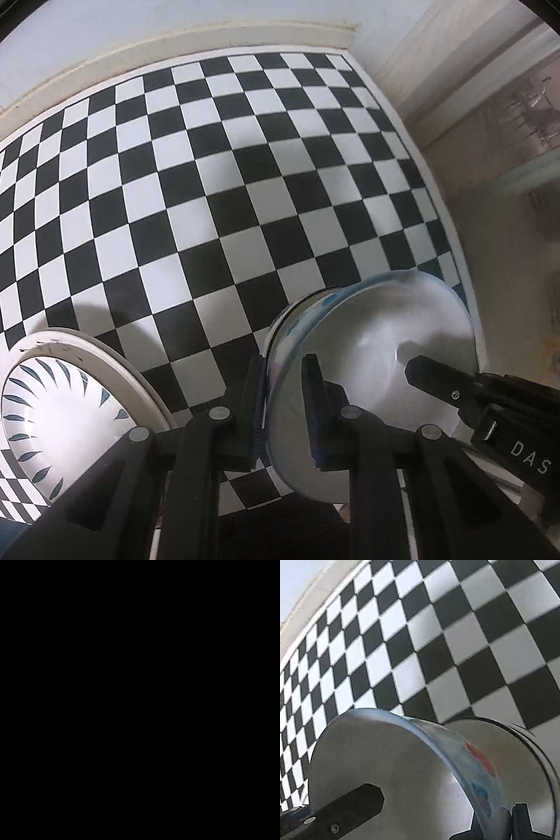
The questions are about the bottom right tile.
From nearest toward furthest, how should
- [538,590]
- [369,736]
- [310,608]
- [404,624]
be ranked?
1. [369,736]
2. [538,590]
3. [404,624]
4. [310,608]

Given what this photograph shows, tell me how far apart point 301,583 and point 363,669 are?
9.77 inches

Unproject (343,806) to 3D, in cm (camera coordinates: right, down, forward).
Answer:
(-4.7, 5.8, 14.7)

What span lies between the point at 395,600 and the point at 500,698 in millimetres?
209

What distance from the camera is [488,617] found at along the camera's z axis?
0.263 metres

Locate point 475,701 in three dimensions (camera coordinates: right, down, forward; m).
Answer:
(0.053, 0.002, 0.258)

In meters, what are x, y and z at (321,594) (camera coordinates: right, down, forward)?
(-0.200, -0.204, 0.480)

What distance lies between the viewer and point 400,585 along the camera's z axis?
357 mm

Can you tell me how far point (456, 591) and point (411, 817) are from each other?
23.8 centimetres

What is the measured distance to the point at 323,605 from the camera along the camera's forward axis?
0.492 meters

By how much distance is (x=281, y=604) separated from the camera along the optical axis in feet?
1.572

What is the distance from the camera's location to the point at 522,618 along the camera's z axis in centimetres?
23.9

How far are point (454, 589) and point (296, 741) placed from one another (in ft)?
1.306

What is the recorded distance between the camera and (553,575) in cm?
22.3

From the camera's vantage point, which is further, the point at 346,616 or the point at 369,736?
the point at 346,616

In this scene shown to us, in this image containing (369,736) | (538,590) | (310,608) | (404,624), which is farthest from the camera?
(310,608)

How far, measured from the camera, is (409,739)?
0.533 feet

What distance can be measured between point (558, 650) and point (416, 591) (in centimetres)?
19.9

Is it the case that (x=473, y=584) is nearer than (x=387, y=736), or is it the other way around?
(x=387, y=736)

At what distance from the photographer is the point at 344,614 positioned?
0.437m

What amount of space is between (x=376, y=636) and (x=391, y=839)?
0.899 feet

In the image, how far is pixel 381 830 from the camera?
0.542ft

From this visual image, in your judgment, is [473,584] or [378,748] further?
[473,584]
